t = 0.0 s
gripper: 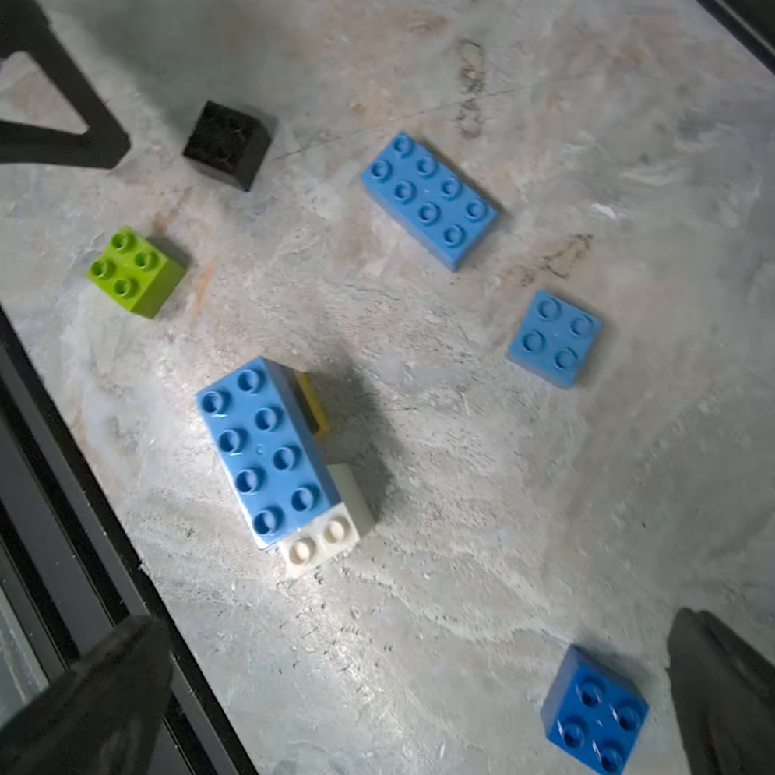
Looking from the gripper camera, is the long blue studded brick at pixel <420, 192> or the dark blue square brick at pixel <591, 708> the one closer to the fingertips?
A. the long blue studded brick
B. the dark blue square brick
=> B
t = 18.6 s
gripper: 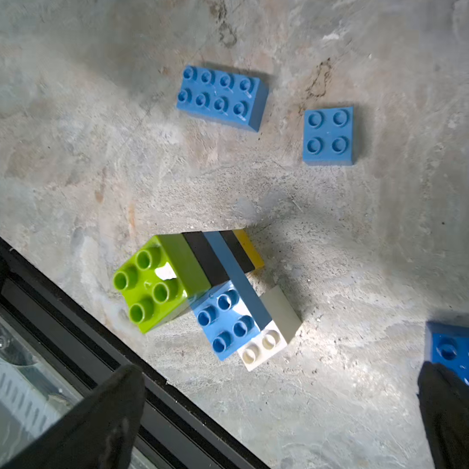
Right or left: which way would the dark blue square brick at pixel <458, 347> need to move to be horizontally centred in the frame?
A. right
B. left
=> B
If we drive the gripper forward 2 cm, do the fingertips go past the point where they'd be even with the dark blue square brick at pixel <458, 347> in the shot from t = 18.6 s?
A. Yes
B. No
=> B
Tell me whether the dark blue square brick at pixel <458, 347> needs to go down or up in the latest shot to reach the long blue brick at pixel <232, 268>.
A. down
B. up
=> B
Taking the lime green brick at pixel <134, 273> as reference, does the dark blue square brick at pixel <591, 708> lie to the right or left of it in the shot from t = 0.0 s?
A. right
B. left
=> A
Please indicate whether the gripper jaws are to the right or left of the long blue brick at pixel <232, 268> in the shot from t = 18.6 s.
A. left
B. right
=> B
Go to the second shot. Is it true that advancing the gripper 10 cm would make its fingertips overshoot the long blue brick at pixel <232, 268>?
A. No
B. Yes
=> B
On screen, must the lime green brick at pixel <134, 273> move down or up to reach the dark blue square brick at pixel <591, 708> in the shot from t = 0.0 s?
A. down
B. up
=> A
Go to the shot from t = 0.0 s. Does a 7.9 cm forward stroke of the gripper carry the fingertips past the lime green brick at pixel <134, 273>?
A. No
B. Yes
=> A
